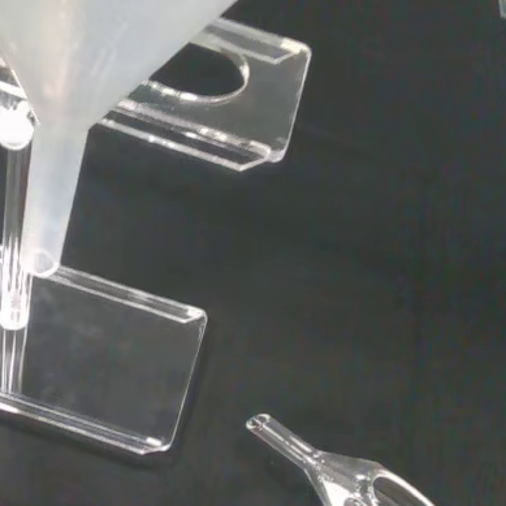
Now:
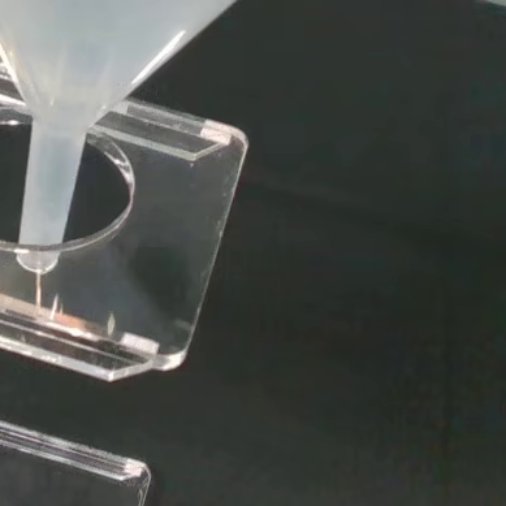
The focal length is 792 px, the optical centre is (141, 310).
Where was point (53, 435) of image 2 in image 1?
[136, 288]
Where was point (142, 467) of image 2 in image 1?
[201, 313]
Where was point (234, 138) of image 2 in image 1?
[303, 50]
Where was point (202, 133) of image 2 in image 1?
[282, 46]
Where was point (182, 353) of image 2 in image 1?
[282, 154]
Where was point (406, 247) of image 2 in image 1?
[396, 179]
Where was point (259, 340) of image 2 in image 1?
[283, 237]
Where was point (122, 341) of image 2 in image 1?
[250, 146]
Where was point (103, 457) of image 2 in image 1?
[172, 305]
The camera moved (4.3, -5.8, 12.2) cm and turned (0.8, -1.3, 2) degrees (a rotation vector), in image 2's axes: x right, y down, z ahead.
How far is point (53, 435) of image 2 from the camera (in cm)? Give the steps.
In image 1: (136, 288)
Lens distortion: small
Without the rotation = (136, 288) rotated by (-0.8, 1.3, -2) degrees = (153, 299)
Shift in y = 299 - 435 = -136 px
Pixels from centre = 299 - 310 = -11 px
Depth = (focal length * move down - pixels from centre * move ahead) / shift = (792 * (-5.8) - (-11) * 12.2) / (-136) = (-4593.6 - (-134.2)) / (-136) = -4459.4 / (-136) = 32.8 cm
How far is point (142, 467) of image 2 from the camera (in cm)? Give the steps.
In image 1: (201, 313)
Lens distortion: small
Without the rotation = (201, 313) rotated by (-0.8, 1.3, -2) degrees = (219, 322)
Shift in y = 322 - 467 = -145 px
Pixels from centre = 322 - 310 = 12 px
Depth = (focal length * move down - pixels from centre * move ahead) / shift = (792 * (-5.8) - 12 * 12.2) / (-145) = (-4593.6 - 146.4) / (-145) = -4740 / (-145) = 32.7 cm
